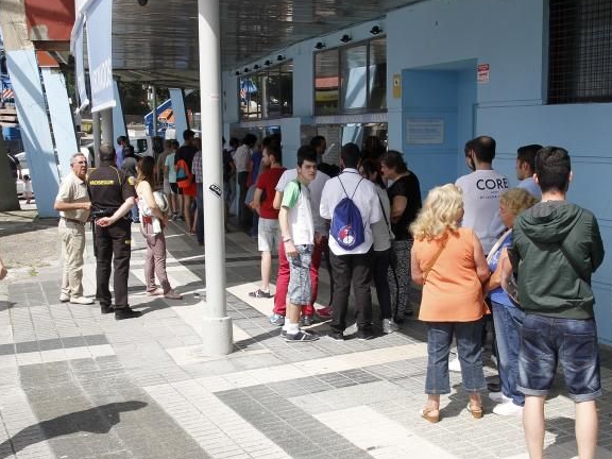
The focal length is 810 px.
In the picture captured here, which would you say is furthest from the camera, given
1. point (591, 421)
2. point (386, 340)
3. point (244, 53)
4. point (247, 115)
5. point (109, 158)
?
point (247, 115)

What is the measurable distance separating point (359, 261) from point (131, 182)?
2978 millimetres

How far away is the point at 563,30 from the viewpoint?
7915mm

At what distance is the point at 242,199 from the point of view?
15.7 meters

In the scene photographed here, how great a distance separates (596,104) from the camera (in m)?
7.34

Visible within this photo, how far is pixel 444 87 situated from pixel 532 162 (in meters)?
4.89

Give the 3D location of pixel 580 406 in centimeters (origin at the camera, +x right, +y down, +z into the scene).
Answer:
(146, 94, 417)

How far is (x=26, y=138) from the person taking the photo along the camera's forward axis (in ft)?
63.3

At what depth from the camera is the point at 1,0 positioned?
18520 millimetres

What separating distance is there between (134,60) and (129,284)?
8.14 m

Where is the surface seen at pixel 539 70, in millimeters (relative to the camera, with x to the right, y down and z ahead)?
(2330, -1582, 8041)

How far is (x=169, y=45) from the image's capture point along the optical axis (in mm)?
14781

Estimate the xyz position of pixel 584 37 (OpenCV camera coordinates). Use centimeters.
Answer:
(266, -182, 767)

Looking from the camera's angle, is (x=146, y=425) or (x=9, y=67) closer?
(x=146, y=425)

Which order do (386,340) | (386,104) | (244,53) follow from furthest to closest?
(244,53), (386,104), (386,340)

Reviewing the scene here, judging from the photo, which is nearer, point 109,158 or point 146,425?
point 146,425

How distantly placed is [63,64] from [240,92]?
467 centimetres

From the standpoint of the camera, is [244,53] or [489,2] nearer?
[489,2]

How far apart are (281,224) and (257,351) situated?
121 cm

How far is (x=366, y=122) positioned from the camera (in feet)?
40.3

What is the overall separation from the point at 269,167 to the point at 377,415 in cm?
434

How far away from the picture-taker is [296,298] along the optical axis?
762 centimetres

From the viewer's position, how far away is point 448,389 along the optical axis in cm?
544
